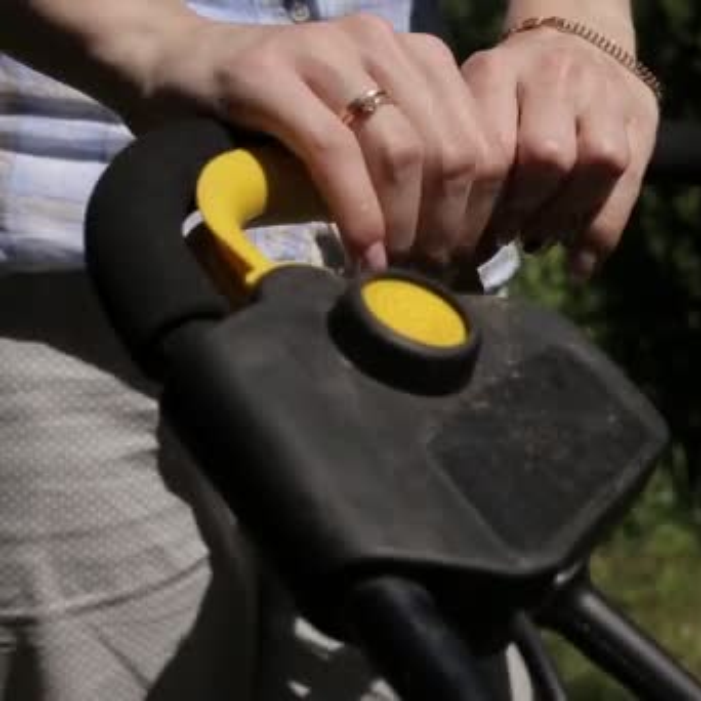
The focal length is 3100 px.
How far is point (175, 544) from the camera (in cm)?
136.6
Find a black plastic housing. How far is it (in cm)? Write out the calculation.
Position in the image: (408, 451)
Opposite edges: (167, 415), (642, 480)
Size in pixels = sqrt((642 - 167)**2 + (480 - 415)**2) = 479 px
Real size ~ 15.2 cm
Distance = focal length * real size / size in pixels = 3100 * 15.2 / 479 = 98.4 cm
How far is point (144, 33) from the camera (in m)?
1.111
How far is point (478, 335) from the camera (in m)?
1.033
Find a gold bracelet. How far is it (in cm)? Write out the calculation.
Position in the image: (595, 42)
Opposite edges: (525, 19), (661, 83)
Size in pixels = sqrt((661 - 525)**2 + (83 - 19)**2) = 150 px
Real size ~ 6.0 cm
Distance = focal length * real size / size in pixels = 3100 * 6.0 / 150 = 124.0 cm
